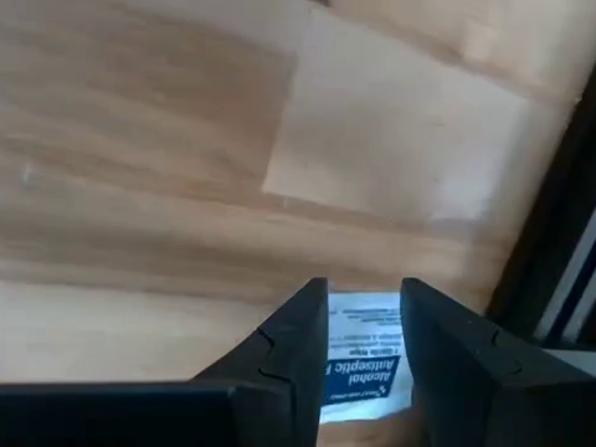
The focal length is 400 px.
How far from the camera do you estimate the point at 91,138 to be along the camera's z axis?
0.296ft

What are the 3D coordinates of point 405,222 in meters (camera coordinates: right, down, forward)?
(0.032, 0.000, 0.119)

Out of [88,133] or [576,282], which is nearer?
[88,133]

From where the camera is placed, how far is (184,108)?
93 mm

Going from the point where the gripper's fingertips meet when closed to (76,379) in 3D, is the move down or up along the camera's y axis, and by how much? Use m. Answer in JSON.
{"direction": "down", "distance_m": 0.022}

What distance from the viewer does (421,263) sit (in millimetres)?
126

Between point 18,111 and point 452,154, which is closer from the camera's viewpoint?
point 18,111

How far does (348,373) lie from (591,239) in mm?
86

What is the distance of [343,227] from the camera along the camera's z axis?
0.373ft

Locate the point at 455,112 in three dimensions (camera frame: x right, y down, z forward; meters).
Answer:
(0.044, -0.031, 0.110)

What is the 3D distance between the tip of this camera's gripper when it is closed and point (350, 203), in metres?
0.03

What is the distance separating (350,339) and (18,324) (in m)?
0.09

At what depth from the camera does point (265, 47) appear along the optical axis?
0.302 ft

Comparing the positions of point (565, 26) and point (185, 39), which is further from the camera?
point (565, 26)

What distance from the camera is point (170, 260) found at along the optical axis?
0.10 metres

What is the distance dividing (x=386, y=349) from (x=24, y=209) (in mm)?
107

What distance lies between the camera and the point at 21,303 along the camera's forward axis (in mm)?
99

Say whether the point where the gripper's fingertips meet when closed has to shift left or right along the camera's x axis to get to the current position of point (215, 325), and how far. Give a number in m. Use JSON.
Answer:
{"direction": "left", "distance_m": 0.043}

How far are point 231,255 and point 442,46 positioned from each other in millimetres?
78

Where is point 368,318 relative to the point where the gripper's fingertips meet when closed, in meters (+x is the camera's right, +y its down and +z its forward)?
(0.002, 0.012, 0.018)

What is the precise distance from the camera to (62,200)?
9.3cm

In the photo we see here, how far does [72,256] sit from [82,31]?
0.161 ft

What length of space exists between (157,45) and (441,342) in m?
0.08

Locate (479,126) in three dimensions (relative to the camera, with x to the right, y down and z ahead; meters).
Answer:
(0.053, -0.029, 0.114)

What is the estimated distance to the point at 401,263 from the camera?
12.4cm
